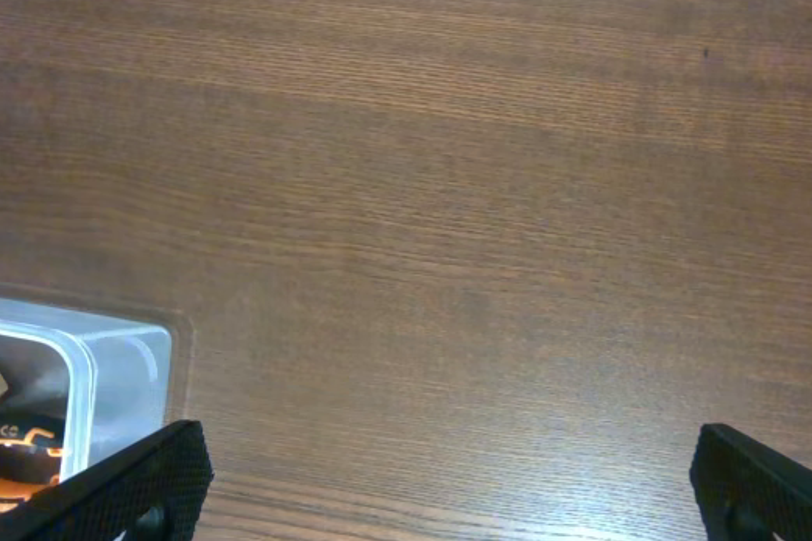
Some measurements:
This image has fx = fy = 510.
Question: Identify whether the container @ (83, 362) is left or right of the gripper in the image.
Answer: Left!

Question: How far does the arm still need to advance before the fingertips are even with the container?
Answer: The container is 10.5 centimeters ahead.

